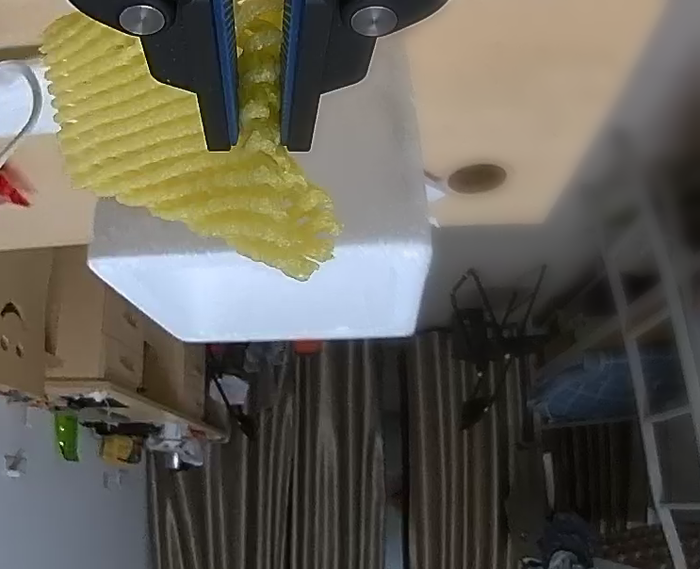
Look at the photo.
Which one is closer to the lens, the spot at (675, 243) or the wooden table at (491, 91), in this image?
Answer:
The wooden table at (491, 91)
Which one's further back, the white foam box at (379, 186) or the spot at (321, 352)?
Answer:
The spot at (321, 352)
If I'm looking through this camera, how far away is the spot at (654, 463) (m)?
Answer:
1.72m
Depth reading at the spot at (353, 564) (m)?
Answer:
3.35m
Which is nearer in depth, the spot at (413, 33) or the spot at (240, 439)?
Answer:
The spot at (413, 33)
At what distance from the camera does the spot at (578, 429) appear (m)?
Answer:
3.62m
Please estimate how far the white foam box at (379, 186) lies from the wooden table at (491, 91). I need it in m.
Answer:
0.18m
